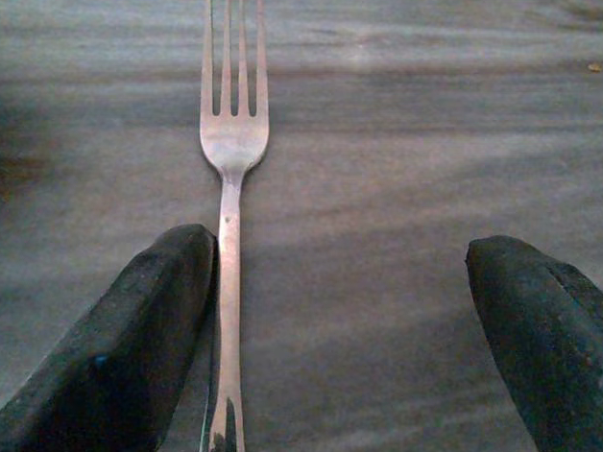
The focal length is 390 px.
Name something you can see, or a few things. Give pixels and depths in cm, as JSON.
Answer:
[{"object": "fork", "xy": [229, 189], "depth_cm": 10.9}]

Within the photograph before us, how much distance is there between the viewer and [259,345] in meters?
0.09

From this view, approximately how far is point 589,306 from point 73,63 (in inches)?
6.35

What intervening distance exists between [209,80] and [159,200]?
0.173ft

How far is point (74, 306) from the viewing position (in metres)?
0.09

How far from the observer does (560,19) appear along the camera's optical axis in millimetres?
194

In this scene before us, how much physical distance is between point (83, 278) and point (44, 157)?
4.4 cm

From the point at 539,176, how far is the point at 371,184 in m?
0.06

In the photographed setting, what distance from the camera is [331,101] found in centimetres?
13.8

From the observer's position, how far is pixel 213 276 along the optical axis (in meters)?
0.10

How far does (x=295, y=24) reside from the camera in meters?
0.16

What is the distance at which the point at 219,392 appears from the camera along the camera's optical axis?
80 mm

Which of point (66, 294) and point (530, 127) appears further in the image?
point (530, 127)

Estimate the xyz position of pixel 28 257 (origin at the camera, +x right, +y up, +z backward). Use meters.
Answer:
(-0.065, -0.008, -0.092)

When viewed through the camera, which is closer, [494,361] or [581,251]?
[494,361]

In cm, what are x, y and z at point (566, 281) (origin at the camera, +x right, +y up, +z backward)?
(4.7, -1.0, -6.9)

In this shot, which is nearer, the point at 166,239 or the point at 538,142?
the point at 166,239

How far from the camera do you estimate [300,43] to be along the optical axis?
0.16 m
